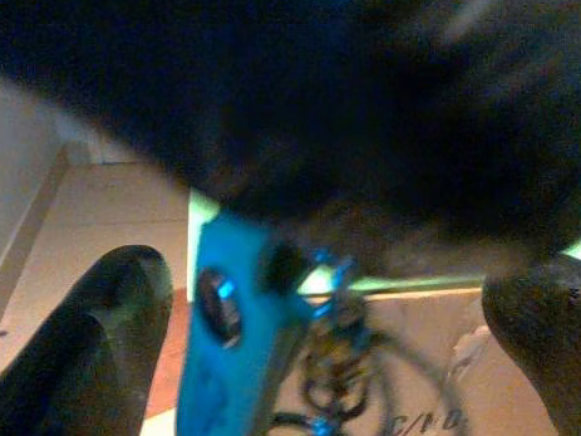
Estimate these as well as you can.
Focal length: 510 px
Tell me which of pixel (x=491, y=319) and pixel (x=87, y=323) sits nearer to the lens. Return JSON. -> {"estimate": "pixel (x=87, y=323)"}
what depth is pixel (x=564, y=290) at
Use centimeters. Return JSON. -> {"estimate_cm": 7.4}
How far from the camera would you say pixel (x=20, y=377) is, in centimeters? Return JSON. -> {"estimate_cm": 6.2}
Tell me the distance between pixel (x=564, y=290) and pixel (x=156, y=254). Use centimeters. Return JSON. -> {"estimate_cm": 7.1}
what is distance of pixel (x=156, y=254) to the camera
Use centimeters. Return JSON. -> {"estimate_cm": 9.9}
From this vantage point, how far off is pixel (x=143, y=264), in centimeters? Return JSON. -> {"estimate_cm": 9.1}
